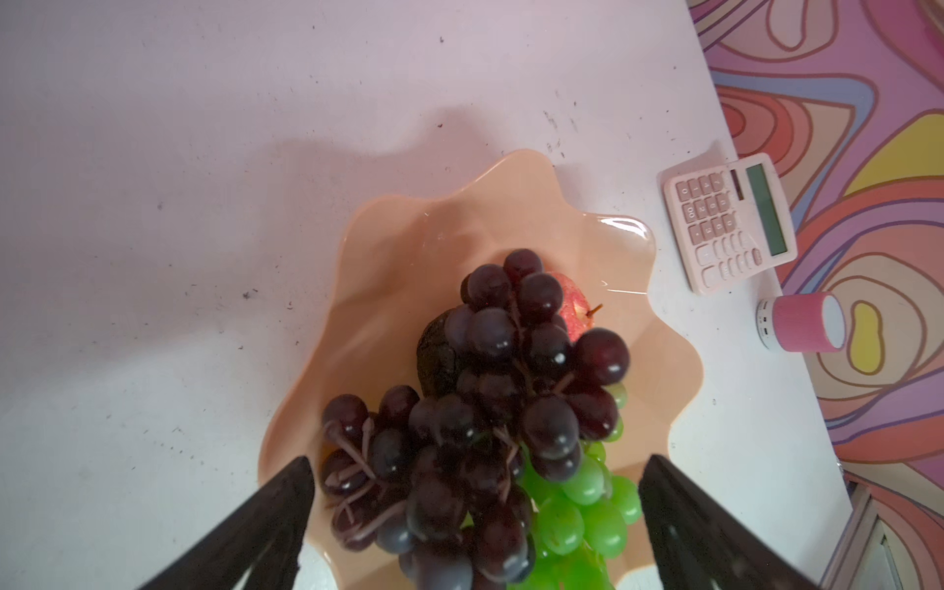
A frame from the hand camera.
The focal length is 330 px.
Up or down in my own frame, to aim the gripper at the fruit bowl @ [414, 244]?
up

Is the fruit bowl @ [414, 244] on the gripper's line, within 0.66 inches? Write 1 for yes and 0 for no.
0

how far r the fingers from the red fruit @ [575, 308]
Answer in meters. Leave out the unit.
0.131

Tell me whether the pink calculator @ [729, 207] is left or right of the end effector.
right

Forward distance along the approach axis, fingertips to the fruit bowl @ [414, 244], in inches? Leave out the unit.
4.4

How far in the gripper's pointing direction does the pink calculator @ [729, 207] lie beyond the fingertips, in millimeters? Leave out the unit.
303

